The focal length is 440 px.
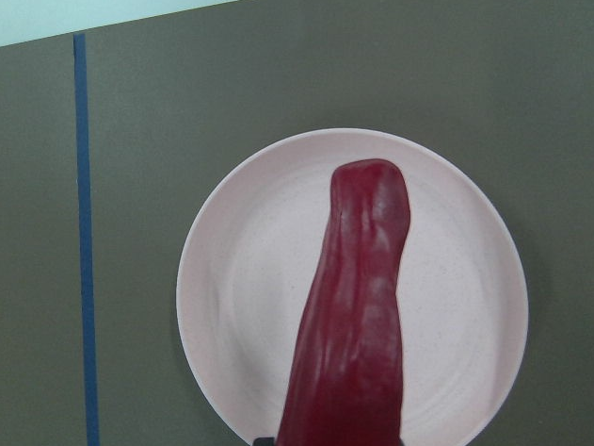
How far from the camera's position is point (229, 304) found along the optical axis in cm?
28.8

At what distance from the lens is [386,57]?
0.282 metres

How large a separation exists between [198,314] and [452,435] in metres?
0.166

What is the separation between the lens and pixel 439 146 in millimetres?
273

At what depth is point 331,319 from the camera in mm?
157

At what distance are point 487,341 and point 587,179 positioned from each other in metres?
0.111

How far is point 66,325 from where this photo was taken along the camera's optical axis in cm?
32.7

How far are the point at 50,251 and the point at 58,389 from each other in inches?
4.10

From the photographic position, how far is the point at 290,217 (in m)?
0.285

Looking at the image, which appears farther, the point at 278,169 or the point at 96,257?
the point at 96,257

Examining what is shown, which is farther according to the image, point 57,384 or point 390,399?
point 57,384

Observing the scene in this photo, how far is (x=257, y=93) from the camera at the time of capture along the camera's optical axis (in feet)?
0.986

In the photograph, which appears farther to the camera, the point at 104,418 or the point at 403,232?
the point at 104,418

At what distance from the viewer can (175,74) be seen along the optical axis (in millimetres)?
315

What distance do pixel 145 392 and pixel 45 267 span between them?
4.85 inches

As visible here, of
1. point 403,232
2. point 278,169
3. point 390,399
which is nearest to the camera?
point 390,399

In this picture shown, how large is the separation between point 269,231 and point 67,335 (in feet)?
0.582

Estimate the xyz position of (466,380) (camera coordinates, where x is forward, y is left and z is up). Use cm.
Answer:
(25.4, -9.9, -9.2)

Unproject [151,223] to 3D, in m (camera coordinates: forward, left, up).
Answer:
(0.315, 0.105, 0.000)

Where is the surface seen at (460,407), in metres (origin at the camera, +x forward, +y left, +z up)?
(0.249, -0.094, -0.106)

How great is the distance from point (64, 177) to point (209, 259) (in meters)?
0.143

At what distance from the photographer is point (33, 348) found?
33.3 centimetres

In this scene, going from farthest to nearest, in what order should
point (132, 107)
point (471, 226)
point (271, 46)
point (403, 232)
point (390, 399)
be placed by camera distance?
1. point (132, 107)
2. point (271, 46)
3. point (471, 226)
4. point (403, 232)
5. point (390, 399)
